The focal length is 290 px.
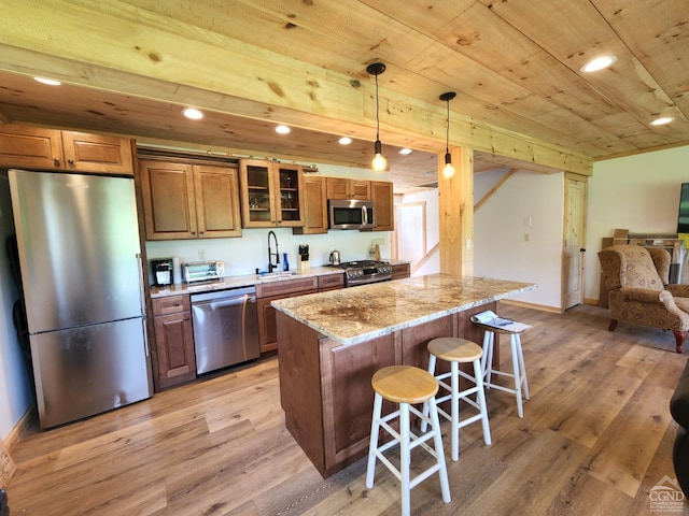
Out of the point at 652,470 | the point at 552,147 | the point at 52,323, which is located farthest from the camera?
the point at 552,147

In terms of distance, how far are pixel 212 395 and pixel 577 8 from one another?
3584 millimetres

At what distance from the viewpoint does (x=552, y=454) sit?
176 cm

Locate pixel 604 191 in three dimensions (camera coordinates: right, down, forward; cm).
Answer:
(422, -107, 472)

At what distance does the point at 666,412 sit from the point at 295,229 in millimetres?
3767

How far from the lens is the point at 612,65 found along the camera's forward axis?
206 centimetres

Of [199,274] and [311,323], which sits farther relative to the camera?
[199,274]

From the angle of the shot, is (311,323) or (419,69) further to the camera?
(419,69)

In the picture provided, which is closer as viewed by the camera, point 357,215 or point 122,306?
point 122,306

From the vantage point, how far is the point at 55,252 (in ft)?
6.82

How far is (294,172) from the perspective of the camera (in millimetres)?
3656

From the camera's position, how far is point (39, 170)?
2.06m

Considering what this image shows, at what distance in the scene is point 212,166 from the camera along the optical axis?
3.11 m

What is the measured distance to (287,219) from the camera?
3678 millimetres

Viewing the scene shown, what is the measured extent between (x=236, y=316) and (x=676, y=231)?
5825 millimetres

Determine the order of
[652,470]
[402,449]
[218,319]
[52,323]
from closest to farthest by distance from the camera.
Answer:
[402,449]
[652,470]
[52,323]
[218,319]

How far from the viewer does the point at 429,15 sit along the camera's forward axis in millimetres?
1495

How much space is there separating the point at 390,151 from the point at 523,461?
10.5ft

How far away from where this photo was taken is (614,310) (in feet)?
11.7

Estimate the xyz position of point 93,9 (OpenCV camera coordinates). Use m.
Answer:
(-1.16, -1.15, 1.34)

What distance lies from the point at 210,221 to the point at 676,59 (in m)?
4.04

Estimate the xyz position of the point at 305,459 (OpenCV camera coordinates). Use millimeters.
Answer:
(-241, 1236, 1783)

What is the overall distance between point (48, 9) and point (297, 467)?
8.50 ft
